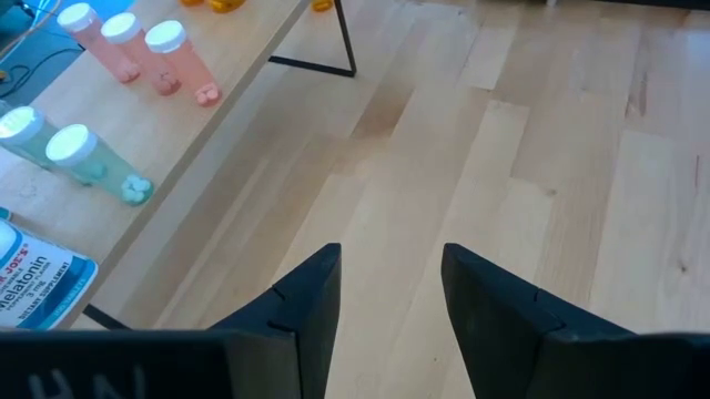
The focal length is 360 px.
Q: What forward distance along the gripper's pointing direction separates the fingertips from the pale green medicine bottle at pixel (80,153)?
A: 0.107 metres
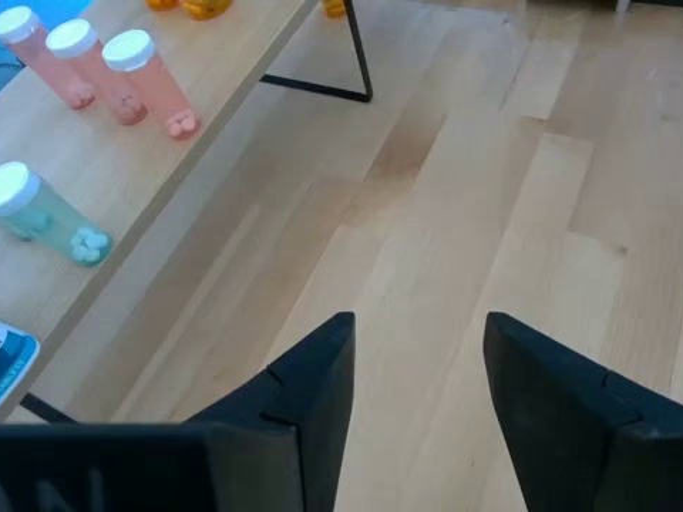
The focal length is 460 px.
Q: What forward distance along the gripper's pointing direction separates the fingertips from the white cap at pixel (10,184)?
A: 0.110 metres
